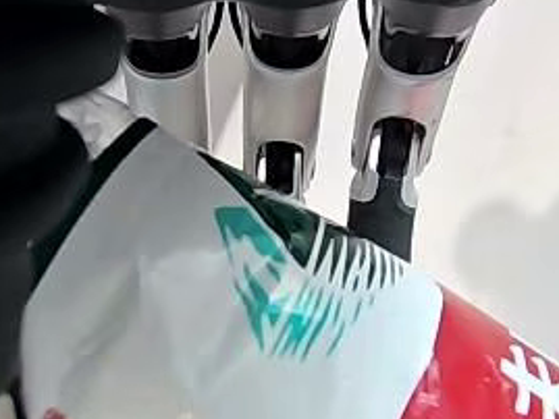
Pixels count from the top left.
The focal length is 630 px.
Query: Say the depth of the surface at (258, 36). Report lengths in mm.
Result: around 123 mm
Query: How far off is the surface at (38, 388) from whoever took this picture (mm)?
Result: around 74 mm
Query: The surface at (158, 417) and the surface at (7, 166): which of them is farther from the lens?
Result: the surface at (158, 417)
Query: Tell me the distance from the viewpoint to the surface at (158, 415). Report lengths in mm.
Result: around 75 mm
